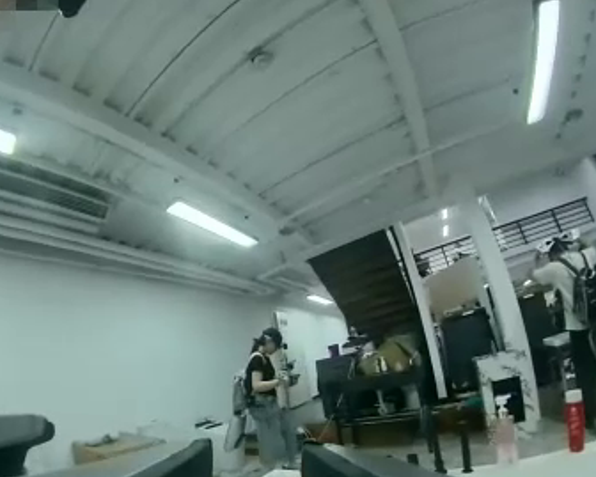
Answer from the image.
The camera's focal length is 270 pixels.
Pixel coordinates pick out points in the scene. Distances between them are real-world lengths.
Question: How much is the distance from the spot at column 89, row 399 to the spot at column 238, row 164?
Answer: about 275.1 centimeters

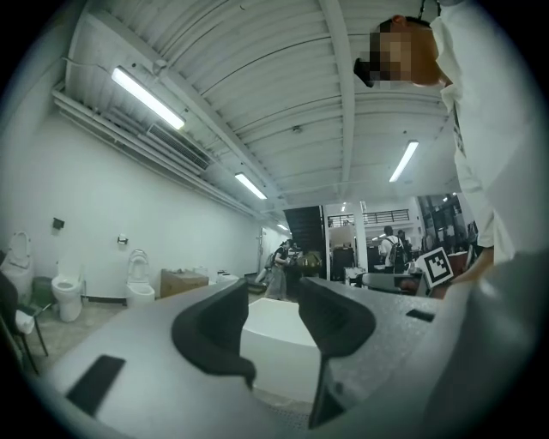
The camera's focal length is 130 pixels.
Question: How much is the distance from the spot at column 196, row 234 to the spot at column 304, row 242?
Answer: about 359.7 centimeters

